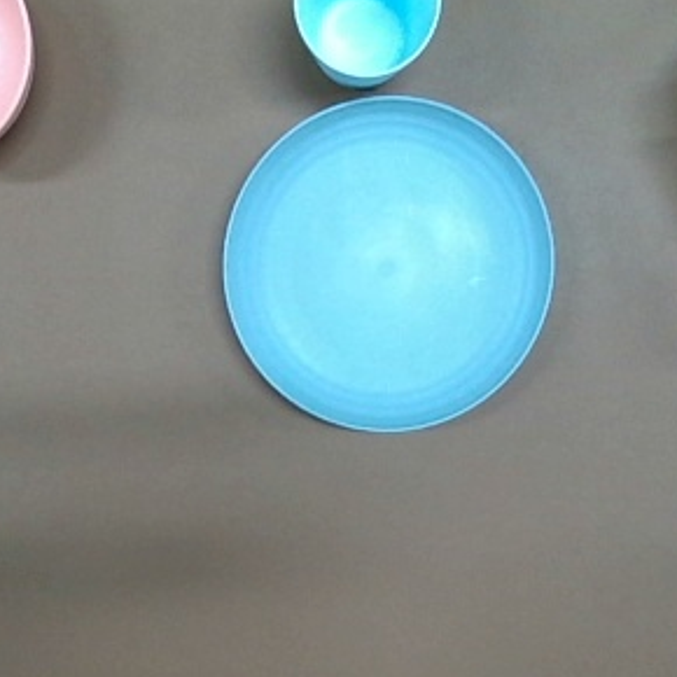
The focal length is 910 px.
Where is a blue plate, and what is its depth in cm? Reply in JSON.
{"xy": [388, 262], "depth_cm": 56.4}
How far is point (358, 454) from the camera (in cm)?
58.4
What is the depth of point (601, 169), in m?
0.553
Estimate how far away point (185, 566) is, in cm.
59.8
